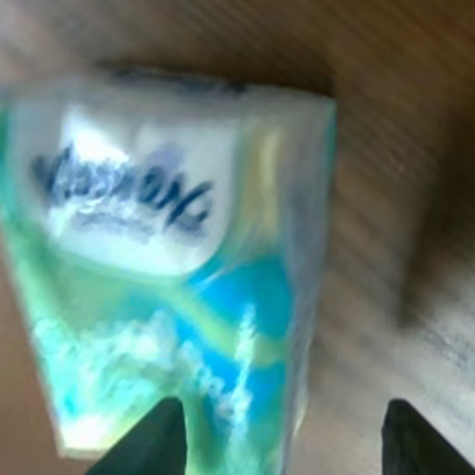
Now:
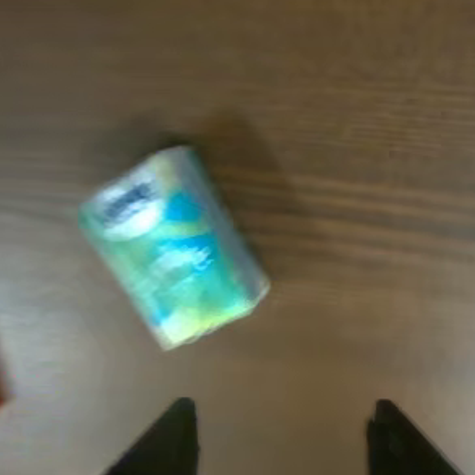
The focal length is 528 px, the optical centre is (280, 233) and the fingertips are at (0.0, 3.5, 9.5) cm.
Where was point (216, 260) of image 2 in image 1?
[260, 423]
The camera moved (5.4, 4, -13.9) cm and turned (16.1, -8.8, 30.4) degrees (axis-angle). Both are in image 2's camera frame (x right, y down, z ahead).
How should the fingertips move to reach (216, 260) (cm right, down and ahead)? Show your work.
Match in image 1: (260, 423)
Lens distortion: small
Corrected for the turn = (260, 423) rotated by (-16.1, 8.8, -30.4) degrees = (502, 571)
Disparity in y = 571 − 260 = 311 px
Pixels from centre = 571 − 233 = 338 px
Depth = (focal length × move down − pixels from centre × move ahead) ÷ disparity = (528 × 4 − 338 × (-13.9)) ÷ 311 = (2112 − (-4698.2)) ÷ 311 = 6810.2 ÷ 311 = 21.9 cm
Right of the camera = (x − centre x) × depth ÷ focal length = (216 − 280) × 21.9 ÷ 528 = -2.7 cm
Down from the camera = (y − centre y) × depth ÷ focal length = (260 − 233) × 21.9 ÷ 528 = 1.1 cm
Offset = (right, down, depth) − fingertips = (-2.7, 1.1, 21.9) − (0.0, 3.5, 9.5) = (-2.7, -2.4, 12.4) cm
Would closing now pinch that exact spot? no
